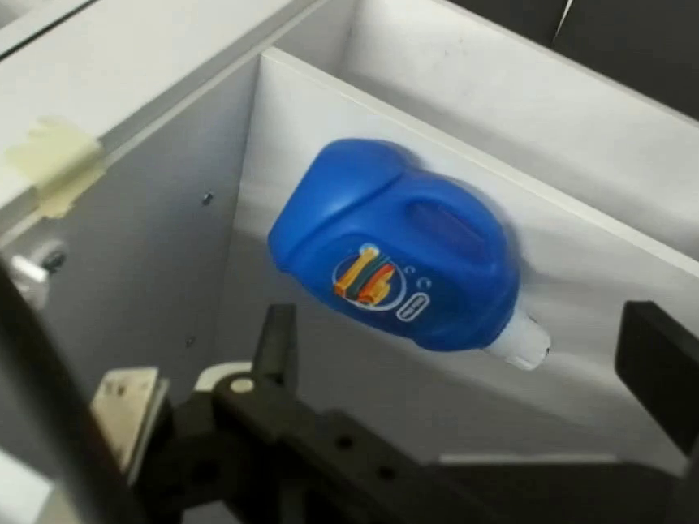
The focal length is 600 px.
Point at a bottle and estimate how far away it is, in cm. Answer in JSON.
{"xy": [403, 249], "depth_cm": 22.8}
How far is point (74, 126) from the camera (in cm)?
18.3
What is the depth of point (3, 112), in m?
0.178
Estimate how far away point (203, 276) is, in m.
0.329
